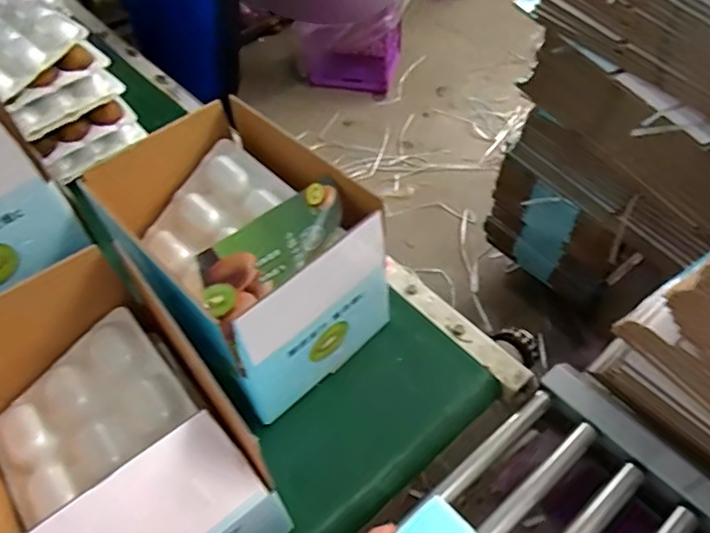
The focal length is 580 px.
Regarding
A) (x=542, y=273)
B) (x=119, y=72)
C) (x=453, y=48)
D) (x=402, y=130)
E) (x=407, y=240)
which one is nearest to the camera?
(x=119, y=72)

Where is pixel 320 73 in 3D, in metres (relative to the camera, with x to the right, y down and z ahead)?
(-0.130, -0.736, 2.190)

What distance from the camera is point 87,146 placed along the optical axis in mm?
1017

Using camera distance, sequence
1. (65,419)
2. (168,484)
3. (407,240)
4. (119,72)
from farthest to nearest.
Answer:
(407,240) → (119,72) → (65,419) → (168,484)

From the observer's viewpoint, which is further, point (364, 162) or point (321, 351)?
point (364, 162)

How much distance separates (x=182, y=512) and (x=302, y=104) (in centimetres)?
183.2

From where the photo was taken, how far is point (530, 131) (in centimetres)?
124.0

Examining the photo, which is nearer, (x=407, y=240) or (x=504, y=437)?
(x=504, y=437)

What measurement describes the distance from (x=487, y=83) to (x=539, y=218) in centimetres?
109.9

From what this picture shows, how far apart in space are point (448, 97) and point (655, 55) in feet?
4.36

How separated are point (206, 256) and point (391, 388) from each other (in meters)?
0.30

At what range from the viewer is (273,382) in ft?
2.28

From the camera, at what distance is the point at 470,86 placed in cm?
224.3

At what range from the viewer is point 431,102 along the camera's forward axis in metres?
2.14

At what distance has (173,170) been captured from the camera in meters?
0.78

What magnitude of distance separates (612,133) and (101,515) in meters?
1.00

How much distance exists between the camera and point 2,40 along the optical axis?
950 mm

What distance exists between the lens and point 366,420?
76.2 centimetres

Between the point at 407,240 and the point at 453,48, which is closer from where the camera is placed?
the point at 407,240

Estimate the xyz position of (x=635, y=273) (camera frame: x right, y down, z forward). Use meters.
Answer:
(0.598, 0.016, 1.230)

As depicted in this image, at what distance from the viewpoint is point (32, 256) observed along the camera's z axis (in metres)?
0.69

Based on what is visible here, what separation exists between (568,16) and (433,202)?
0.92m

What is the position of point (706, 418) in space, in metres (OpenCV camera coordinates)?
(0.426, 0.184, 0.698)
